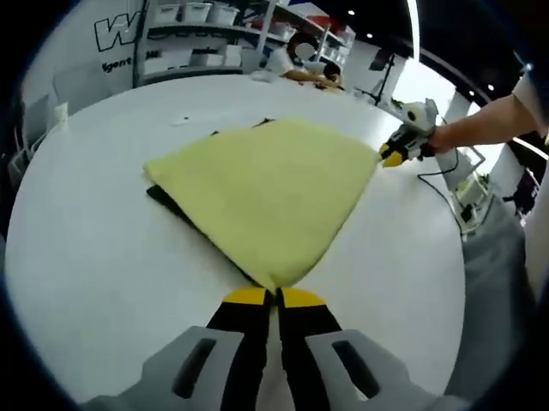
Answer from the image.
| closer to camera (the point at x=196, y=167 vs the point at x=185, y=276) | the point at x=185, y=276 |
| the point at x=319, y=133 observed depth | 34.2 cm |
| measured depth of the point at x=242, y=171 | 19.7 cm |
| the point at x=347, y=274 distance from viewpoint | 14.8 cm |
